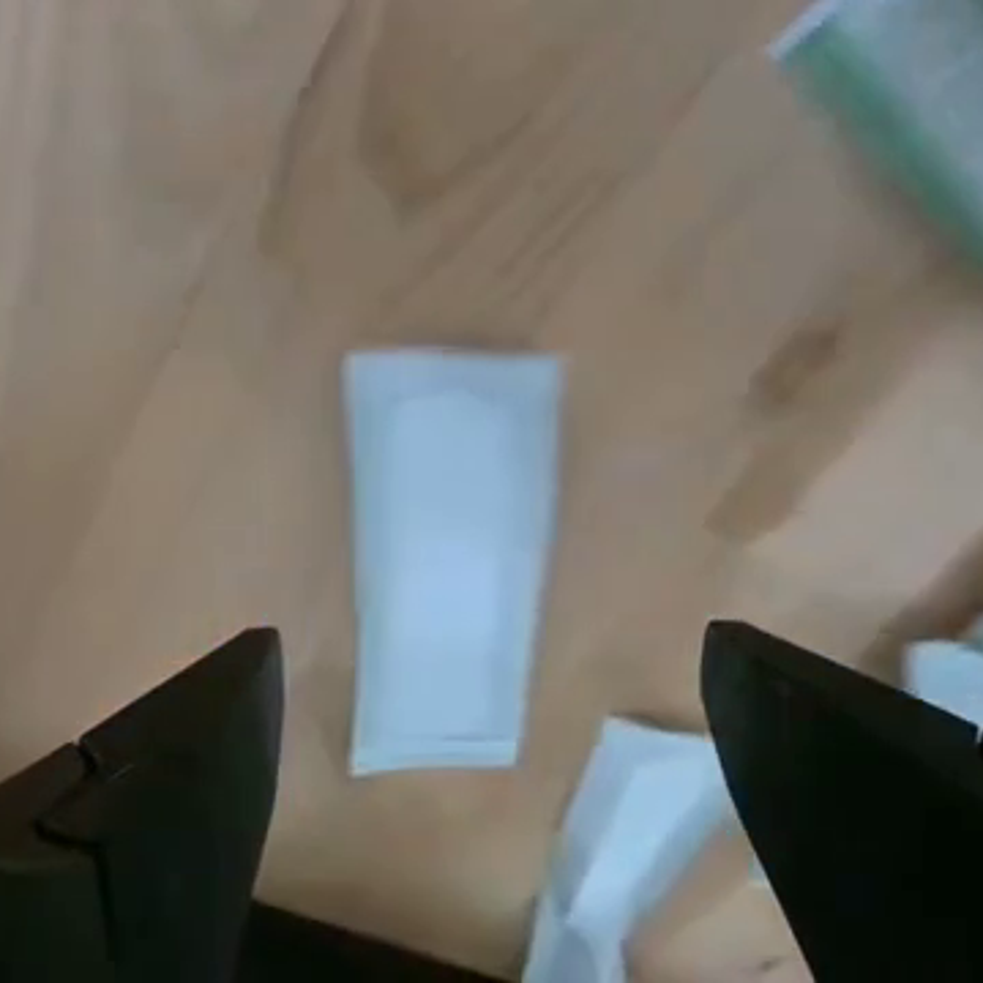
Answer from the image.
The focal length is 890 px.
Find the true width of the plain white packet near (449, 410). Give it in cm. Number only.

3.3

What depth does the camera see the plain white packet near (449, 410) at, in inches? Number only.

5.5

